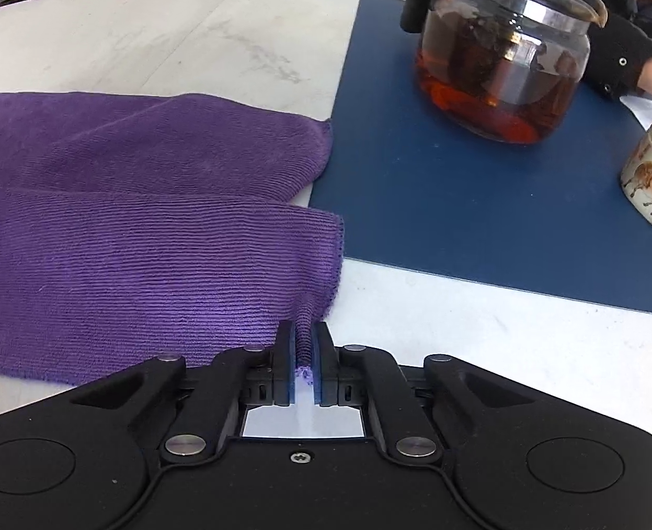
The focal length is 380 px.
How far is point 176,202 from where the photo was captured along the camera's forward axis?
17.6 centimetres

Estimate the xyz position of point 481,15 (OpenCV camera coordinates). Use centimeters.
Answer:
(10.1, -15.2, 19.4)

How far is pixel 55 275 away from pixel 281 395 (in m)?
0.138

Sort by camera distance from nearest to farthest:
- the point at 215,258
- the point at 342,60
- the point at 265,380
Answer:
1. the point at 265,380
2. the point at 215,258
3. the point at 342,60

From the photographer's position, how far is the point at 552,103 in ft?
0.736

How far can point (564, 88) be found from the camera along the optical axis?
0.698ft

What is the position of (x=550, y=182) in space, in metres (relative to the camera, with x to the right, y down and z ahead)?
(0.169, -0.058, 0.254)

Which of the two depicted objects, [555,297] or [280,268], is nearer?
[280,268]

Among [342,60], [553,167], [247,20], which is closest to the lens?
[553,167]

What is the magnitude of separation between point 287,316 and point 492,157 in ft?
0.641

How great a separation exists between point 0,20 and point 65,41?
0.951ft

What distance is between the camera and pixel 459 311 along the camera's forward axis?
0.193 metres

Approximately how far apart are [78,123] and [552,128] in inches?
14.31

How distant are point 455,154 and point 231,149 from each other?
0.499 feet

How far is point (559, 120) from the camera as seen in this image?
0.242 m

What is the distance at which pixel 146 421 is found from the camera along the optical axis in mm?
66

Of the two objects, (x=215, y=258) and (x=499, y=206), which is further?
(x=499, y=206)

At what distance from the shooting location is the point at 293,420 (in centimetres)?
15.3

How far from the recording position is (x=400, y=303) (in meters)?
0.192

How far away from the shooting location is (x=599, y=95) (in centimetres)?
35.2

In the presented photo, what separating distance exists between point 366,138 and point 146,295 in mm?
174

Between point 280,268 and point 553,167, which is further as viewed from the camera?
point 553,167

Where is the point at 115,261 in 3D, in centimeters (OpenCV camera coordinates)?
(-9.8, 0.0, 16.4)
